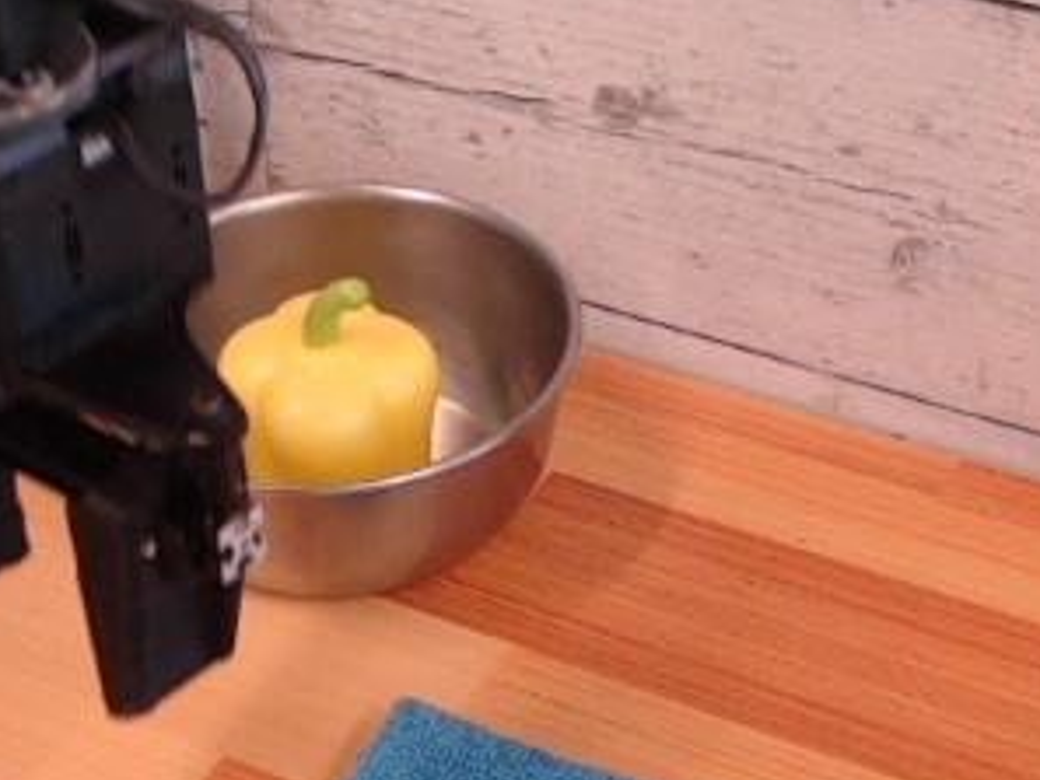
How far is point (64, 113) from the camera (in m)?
0.32
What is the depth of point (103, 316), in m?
0.35
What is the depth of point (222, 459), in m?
0.34
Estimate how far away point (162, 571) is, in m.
0.35
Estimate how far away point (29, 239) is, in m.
0.33
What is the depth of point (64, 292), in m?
0.34
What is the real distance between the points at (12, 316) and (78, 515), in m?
0.03
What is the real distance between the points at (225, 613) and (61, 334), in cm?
5.9
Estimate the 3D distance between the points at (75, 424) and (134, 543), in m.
0.03
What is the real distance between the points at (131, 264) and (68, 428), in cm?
3.1
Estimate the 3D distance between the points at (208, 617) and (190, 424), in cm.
5.6
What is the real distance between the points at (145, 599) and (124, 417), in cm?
3.2
